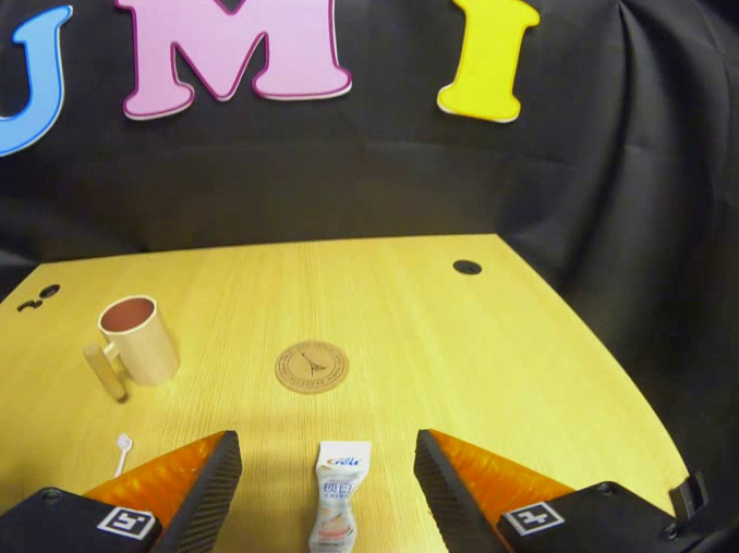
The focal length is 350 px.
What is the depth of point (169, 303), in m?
0.549
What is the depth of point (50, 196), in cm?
53.7
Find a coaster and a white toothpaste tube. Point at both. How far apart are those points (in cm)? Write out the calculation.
Coaster: at (312, 366), depth ~ 42.4 cm
White toothpaste tube: at (336, 507), depth ~ 23.8 cm
Difference across the image ~ 9.9 cm
Depth difference = 42.4 - 23.8 = 18.6 cm
Distance = sqrt(difference across the image**2 + depth difference**2) = sqrt(9.9**2 + 18.6**2) = 21.1 cm
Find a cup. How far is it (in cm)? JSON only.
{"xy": [140, 342], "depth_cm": 34.7}
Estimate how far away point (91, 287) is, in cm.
59.3
